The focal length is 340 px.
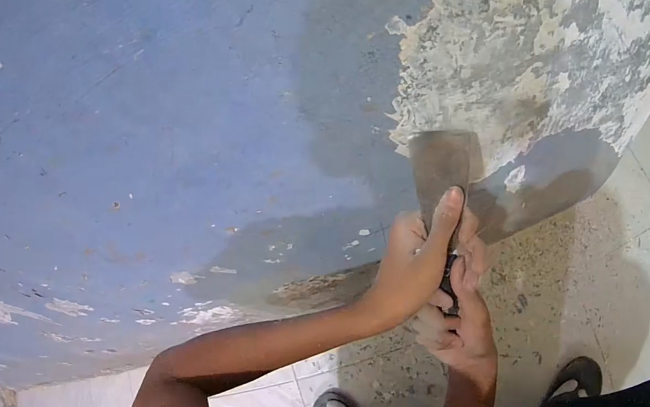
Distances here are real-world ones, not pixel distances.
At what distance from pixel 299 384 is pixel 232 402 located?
0.196 m

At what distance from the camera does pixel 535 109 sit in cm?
25.8

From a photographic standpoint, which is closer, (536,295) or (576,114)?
(576,114)

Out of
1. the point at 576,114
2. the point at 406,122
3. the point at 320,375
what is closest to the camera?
the point at 406,122

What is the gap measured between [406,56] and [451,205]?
4.96 inches

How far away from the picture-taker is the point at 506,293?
57.8 centimetres

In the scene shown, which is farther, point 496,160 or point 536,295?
point 536,295

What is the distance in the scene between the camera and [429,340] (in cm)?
29.8

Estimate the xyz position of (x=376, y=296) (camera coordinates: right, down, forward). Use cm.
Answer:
(4.3, 7.8, 27.6)

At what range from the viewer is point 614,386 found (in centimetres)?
40.2

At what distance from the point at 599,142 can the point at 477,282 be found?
0.989 feet

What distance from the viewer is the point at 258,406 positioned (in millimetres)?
673

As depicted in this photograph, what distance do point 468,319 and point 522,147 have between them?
0.617 ft

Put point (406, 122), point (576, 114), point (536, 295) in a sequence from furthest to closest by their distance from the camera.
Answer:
point (536, 295) → point (576, 114) → point (406, 122)

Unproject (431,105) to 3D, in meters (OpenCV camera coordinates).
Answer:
(0.075, -0.071, 0.230)

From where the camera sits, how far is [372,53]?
17.9 centimetres

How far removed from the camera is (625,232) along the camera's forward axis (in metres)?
0.507

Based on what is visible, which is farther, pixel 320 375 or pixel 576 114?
pixel 320 375

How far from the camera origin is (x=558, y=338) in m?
0.500

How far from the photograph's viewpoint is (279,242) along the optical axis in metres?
0.372

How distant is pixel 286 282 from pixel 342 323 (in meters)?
0.228

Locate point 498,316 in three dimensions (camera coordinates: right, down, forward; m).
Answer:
(0.326, 0.218, 0.563)

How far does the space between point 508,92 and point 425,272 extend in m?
0.162
